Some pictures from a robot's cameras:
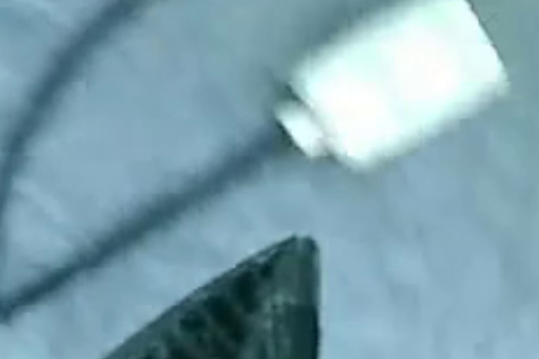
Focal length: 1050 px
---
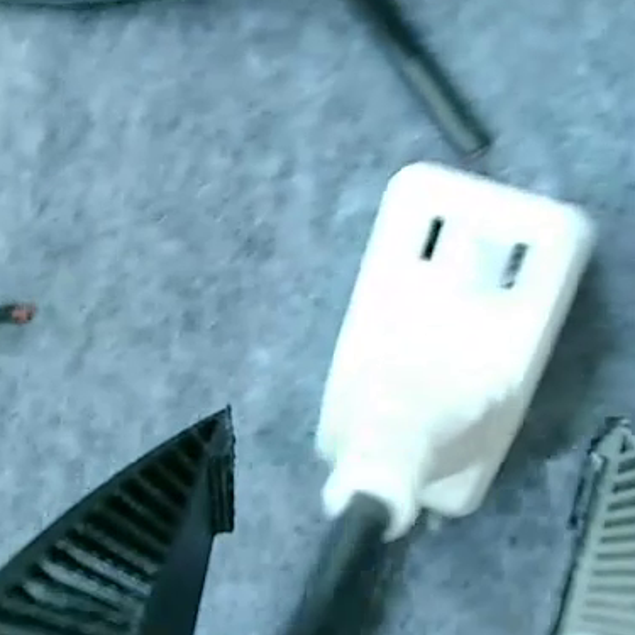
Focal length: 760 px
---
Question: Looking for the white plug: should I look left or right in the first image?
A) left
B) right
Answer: B

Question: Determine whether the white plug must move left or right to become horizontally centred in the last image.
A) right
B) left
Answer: B

